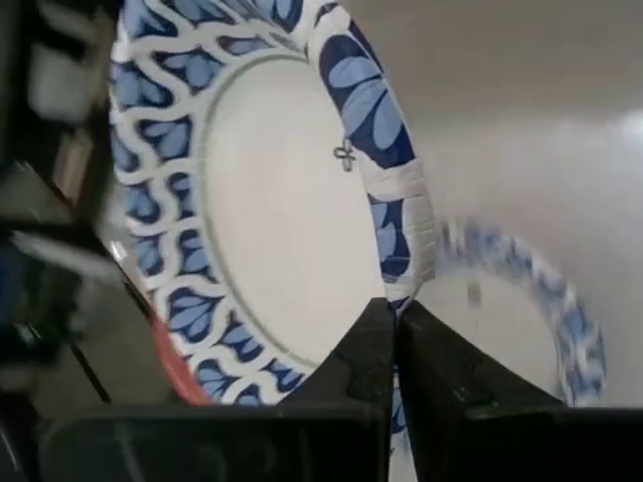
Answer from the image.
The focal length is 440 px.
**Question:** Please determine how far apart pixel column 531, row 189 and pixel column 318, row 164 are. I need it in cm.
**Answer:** That's roughly 23.0 cm.

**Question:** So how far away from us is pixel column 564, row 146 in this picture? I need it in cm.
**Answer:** 31.2 cm, roughly.

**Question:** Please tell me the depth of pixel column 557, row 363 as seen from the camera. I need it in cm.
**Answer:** About 30.7 cm from the camera.

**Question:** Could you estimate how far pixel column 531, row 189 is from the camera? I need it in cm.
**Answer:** 32.6 cm or so.

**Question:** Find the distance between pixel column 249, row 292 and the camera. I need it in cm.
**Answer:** The camera is 20.2 cm from pixel column 249, row 292.

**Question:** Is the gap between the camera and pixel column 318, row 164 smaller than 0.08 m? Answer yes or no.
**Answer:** no

